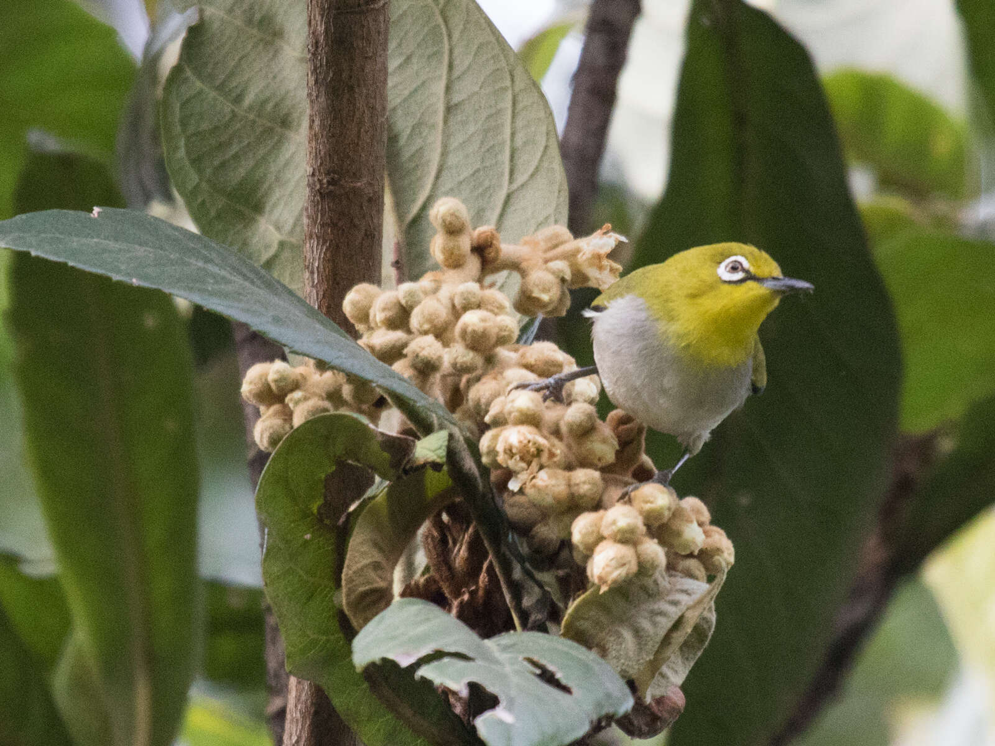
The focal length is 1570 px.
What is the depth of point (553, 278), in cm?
31.8
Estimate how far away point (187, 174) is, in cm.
36.6
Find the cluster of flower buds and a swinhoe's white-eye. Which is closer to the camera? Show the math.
Cluster of flower buds: pixel (509, 421), depth ≈ 28.2 cm
Swinhoe's white-eye: pixel (684, 340), depth ≈ 35.7 cm
Depths: 28.2 < 35.7
Closer: cluster of flower buds
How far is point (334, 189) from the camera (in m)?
0.319
